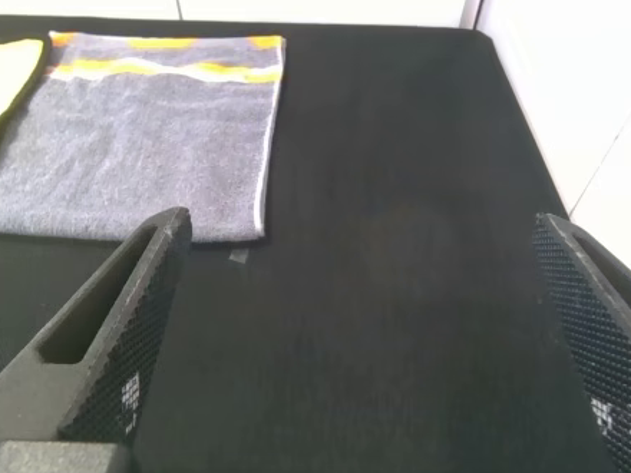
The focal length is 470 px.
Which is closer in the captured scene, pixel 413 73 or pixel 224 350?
pixel 224 350

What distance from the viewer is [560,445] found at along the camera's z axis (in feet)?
0.909

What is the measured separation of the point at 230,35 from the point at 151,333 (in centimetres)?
62.4

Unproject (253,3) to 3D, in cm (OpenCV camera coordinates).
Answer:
(-8.7, -32.7, 65.8)

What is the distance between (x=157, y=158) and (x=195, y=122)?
66mm

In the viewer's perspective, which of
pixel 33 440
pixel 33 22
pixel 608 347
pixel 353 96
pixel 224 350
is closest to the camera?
pixel 33 440

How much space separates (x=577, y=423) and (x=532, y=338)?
0.201 ft

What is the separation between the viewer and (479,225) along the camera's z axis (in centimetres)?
40.2

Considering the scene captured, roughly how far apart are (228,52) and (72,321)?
57.6 cm

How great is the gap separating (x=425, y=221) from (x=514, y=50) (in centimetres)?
29.9

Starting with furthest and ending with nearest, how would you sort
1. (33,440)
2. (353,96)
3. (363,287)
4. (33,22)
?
1. (33,22)
2. (353,96)
3. (363,287)
4. (33,440)

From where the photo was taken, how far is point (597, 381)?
9.4 centimetres

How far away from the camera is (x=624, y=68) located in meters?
0.360

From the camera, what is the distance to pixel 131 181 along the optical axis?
1.432 ft

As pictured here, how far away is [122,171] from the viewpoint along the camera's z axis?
446mm

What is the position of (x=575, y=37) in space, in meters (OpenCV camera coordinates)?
(0.242, -0.184, 0.429)

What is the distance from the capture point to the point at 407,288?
0.358 meters

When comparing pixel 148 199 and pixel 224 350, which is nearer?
pixel 224 350

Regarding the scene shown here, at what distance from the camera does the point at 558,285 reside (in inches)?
4.39

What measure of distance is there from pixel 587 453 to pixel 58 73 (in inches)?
25.23

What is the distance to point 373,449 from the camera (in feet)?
0.913

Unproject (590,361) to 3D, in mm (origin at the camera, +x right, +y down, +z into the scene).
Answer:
(59, 27, 97)

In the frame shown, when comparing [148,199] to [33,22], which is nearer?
[148,199]
